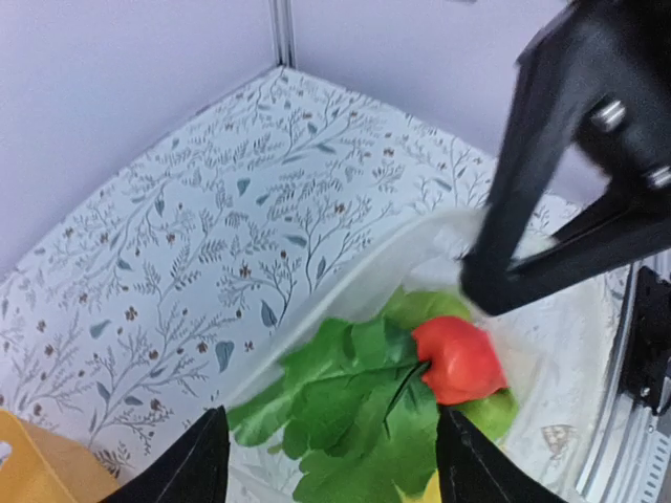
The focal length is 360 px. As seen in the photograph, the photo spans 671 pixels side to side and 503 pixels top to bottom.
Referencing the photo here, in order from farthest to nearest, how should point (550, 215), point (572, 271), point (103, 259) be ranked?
point (550, 215)
point (103, 259)
point (572, 271)

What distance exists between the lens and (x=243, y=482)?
0.264 meters

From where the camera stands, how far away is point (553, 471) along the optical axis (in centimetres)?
25.5

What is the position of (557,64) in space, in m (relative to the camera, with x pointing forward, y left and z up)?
(0.061, -0.050, 0.040)

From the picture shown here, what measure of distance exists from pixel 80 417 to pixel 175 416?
11.9 cm

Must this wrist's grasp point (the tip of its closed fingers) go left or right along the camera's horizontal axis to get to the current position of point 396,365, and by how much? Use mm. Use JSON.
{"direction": "right", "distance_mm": 26}

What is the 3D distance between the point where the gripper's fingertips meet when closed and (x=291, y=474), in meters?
0.231

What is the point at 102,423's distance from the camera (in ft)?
0.931

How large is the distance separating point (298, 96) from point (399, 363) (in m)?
0.542

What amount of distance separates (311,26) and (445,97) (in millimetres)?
289

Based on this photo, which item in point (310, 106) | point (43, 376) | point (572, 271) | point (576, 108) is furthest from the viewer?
point (310, 106)

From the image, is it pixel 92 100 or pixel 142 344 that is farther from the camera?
pixel 92 100

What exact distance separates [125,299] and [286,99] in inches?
16.20

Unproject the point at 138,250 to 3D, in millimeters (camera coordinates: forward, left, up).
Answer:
(402, 241, -5)

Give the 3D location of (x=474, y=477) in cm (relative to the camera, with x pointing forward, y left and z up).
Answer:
(6.5, -3.2, -5.2)

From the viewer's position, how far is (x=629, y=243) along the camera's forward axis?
73mm

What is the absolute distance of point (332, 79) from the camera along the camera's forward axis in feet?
2.172

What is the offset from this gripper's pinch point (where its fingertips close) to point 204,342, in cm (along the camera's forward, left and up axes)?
(24.6, 13.0, -4.5)

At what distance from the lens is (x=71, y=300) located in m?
0.362

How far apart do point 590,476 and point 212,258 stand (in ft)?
1.579

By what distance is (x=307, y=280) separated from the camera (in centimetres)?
38.0

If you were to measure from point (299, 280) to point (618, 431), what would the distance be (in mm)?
399

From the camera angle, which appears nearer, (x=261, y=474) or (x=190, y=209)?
(x=261, y=474)

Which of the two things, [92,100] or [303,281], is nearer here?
[303,281]

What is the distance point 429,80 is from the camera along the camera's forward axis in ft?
1.762

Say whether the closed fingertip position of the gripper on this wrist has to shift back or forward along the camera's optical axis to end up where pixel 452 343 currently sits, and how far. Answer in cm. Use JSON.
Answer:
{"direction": "forward", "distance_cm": 4.5}

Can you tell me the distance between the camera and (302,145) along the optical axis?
1.650 ft
